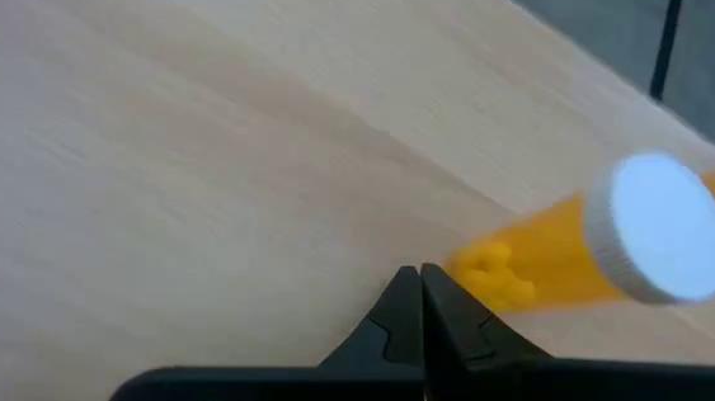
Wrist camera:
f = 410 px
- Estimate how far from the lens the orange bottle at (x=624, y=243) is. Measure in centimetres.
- 6.7cm, roughly.
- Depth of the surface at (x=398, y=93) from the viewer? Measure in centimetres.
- Roughly 13.4cm.
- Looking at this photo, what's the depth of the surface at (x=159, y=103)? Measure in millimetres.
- The surface at (x=159, y=103) sits about 111mm away.
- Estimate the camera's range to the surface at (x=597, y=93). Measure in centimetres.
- Around 16.0cm.
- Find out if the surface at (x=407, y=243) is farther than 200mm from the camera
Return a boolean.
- false
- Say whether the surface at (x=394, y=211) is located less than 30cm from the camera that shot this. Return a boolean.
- true
